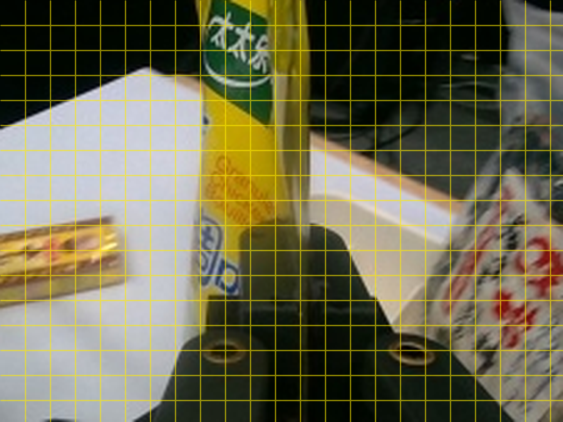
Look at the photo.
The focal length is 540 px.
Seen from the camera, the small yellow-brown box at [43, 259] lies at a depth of 40.2 cm.
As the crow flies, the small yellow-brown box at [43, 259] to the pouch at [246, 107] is 35.0 cm.
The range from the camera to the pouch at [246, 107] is 10.6 cm.
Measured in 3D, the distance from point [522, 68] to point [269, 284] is 25.0 cm.
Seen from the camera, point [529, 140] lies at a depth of 26.8 cm.
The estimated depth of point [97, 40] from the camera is 136.3 cm.
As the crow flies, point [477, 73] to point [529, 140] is 203.0 cm.
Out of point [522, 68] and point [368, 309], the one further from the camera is point [522, 68].
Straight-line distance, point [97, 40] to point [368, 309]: 144.2 cm.
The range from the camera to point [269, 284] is 8.4 cm.
